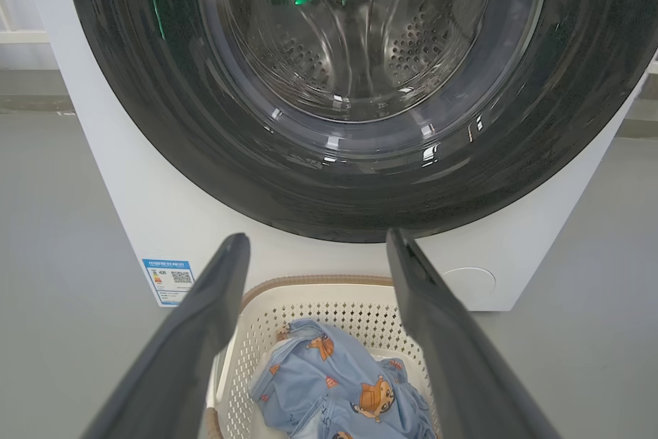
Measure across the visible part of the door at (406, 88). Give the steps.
True size ≈ 43.7 cm
Edges: (112, 88), (632, 88)
Size in the image = 632 − 112 = 520 px
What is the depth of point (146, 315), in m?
0.536
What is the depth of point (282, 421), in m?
0.400
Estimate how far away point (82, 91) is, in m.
0.332
